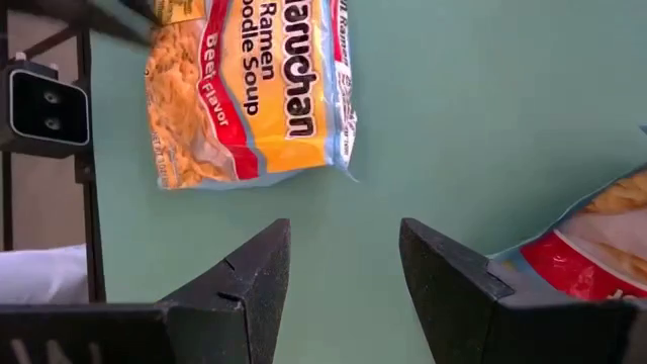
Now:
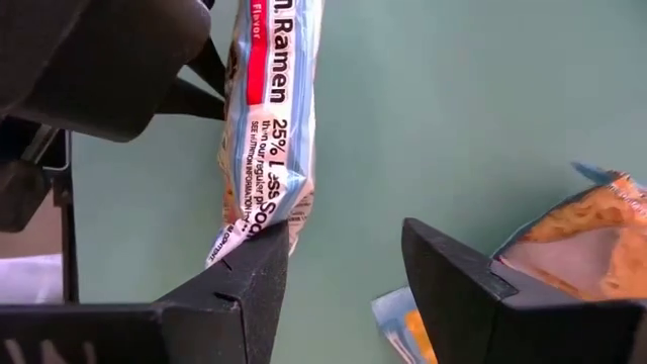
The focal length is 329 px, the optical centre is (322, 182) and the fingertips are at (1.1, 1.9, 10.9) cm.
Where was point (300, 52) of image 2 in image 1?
out of view
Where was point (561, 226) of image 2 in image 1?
[631, 197]
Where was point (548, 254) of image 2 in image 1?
[614, 228]
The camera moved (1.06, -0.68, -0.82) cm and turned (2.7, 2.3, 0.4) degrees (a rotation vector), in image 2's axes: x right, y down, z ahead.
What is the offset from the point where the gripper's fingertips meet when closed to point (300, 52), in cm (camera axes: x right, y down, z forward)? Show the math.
Match in image 1: out of view, so can't triangulate
Depth by eye: about 9.3 cm
Right of the camera = (x - centre x) * depth / focal length = (300 - 322) * 9.3 / 329 = -0.6 cm
Down from the camera = (y - centre y) * depth / focal length = (52 - 182) * 9.3 / 329 = -3.7 cm
Offset = (right, down, depth) - fingertips = (-0.6, -3.7, 9.3) - (1.1, 1.9, 10.9) = (-1.7, -5.6, -1.6) cm
Between the fingers? no
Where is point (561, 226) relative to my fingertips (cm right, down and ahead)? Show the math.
Match in image 1: (631, 197)
Lens distortion: small
Corrected for the turn = (631, 197) rotated by (-2.7, -2.3, -0.4) degrees = (608, 210)
Disparity in x = 608 - 561 = 47 px
Pixels from centre = 608 - 322 = 286 px
Depth = (focal length * move right - pixels from centre * move ahead) / disparity = (329 * 1.06 - 286 * (-0.82)) / 47 = (348.74 - (-234.52)) / 47 = 583.26 / 47 = 12.4 cm
Right of the camera = (x - centre x) * depth / focal length = (561 - 322) * 12.4 / 329 = 9.0 cm
Down from the camera = (y - centre y) * depth / focal length = (226 - 182) * 12.4 / 329 = 1.7 cm
Offset = (right, down, depth) - fingertips = (9.0, 1.7, 12.4) - (1.1, 1.9, 10.9) = (7.9, -0.2, 1.5) cm
Between the fingers? no
